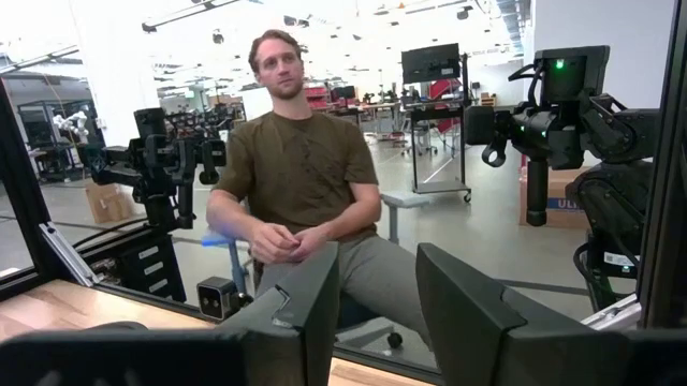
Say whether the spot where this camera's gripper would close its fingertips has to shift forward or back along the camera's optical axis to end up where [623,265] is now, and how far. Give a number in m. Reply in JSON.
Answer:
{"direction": "forward", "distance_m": 0.361}

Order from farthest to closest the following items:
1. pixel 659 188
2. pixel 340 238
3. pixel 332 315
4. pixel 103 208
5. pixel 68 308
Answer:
1. pixel 103 208
2. pixel 340 238
3. pixel 68 308
4. pixel 659 188
5. pixel 332 315

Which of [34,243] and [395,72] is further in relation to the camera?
[395,72]

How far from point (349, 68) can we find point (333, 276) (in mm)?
4429

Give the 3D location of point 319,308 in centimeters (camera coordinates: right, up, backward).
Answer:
(-0.5, -2.3, -7.0)

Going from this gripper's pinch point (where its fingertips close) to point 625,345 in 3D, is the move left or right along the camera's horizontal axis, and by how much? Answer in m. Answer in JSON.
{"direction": "right", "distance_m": 0.019}

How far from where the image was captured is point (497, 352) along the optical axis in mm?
60

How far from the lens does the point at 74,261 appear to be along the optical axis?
23.30 inches

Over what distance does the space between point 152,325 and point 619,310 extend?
526 mm

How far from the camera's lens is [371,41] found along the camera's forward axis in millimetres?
4123

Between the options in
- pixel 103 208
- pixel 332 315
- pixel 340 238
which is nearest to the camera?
pixel 332 315

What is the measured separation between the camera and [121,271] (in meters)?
0.71

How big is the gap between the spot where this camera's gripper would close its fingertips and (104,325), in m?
0.51

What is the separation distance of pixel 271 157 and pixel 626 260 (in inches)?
27.71

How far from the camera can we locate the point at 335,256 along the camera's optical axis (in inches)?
3.67

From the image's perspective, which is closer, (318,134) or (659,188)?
(659,188)

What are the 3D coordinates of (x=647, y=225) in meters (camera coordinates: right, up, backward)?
(0.232, -0.023, -0.265)

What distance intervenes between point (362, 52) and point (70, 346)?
448.5 cm

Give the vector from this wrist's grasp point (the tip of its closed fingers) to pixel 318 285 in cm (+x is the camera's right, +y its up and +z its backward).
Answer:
(-1.6, 0.0, 3.5)

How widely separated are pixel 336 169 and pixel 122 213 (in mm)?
3415

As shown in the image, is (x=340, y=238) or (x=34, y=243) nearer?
(x=34, y=243)

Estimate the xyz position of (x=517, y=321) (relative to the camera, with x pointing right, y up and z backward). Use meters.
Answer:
(0.030, -0.022, -0.060)

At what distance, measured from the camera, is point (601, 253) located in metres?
0.48

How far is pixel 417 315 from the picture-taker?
0.71 meters

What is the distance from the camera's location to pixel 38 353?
3.5 cm

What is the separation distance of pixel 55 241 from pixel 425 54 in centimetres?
280.7

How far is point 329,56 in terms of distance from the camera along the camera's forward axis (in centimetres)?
417.8
